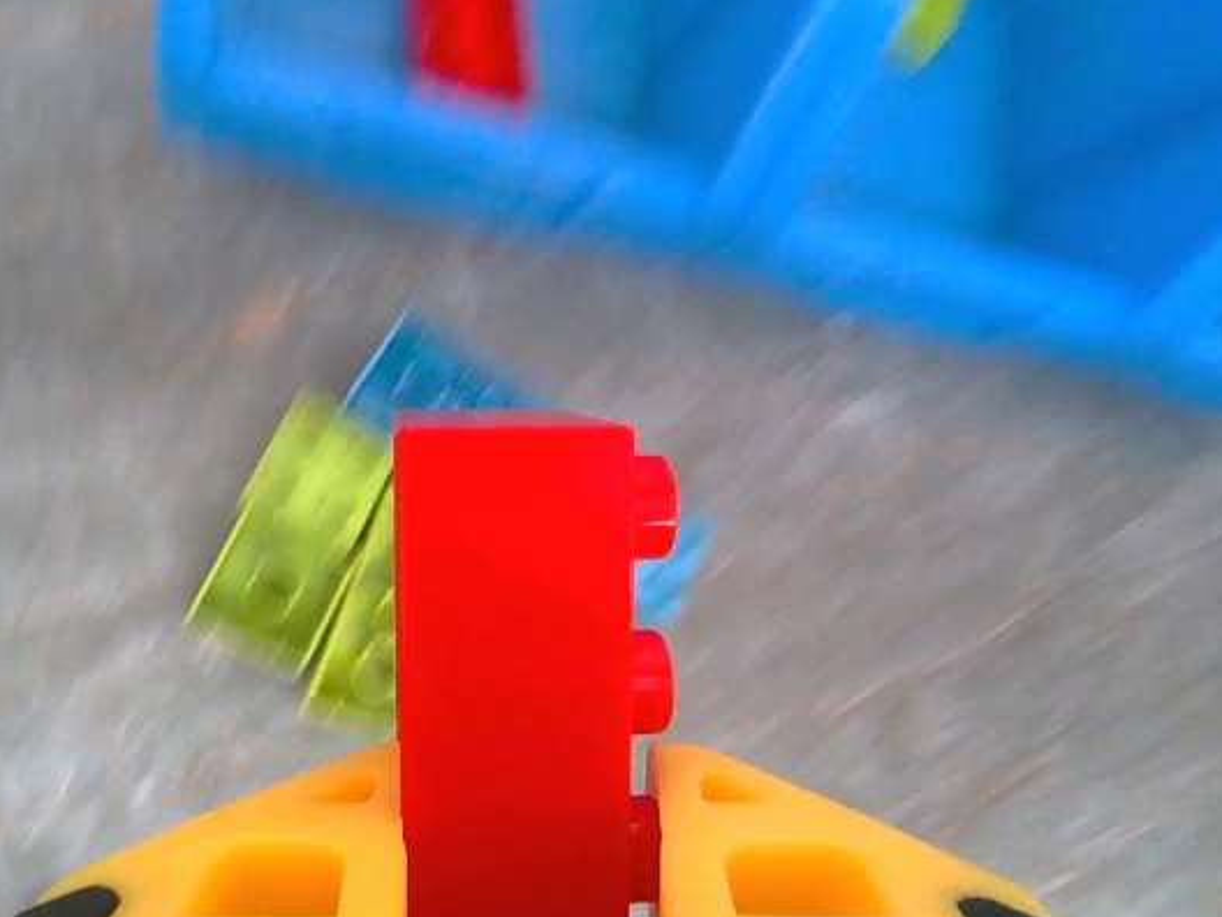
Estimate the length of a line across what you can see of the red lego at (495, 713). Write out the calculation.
Physical size ≈ 2.3 cm
Edges: (399, 713), (670, 713)
Apparent size = 670 - 399 = 271 px
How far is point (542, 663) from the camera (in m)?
0.070
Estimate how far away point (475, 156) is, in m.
0.231
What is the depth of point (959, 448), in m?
0.331
